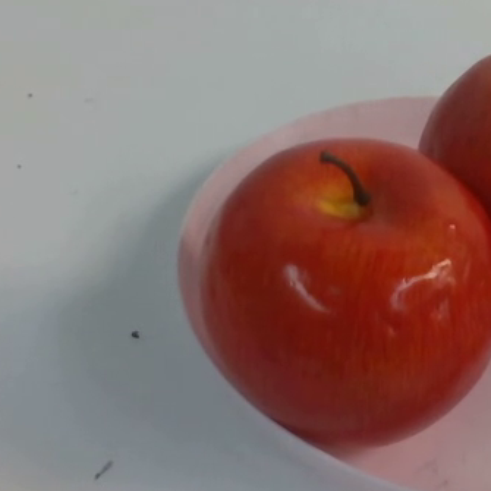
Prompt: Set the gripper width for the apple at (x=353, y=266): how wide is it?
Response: around 76 mm

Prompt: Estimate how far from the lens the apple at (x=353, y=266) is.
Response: around 202 mm

